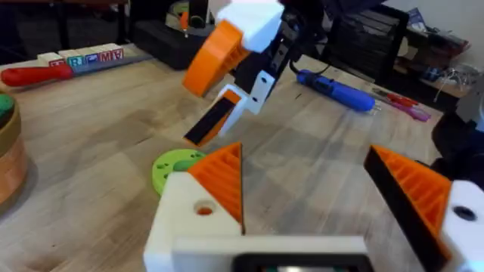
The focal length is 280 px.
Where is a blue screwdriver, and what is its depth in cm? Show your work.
Position in the image: (349, 95)
Edges: (298, 71), (373, 107)
Size in pixels = √((373 - 298)² + (107 - 71)²) = 83 px
Physical size ≈ 20.8 cm
Distance = focal length × physical size / size in pixels = 280 × 20.8 / 83 = 70.2 cm
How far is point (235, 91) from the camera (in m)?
0.34
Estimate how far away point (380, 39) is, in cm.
167.0
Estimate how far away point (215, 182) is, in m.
0.12
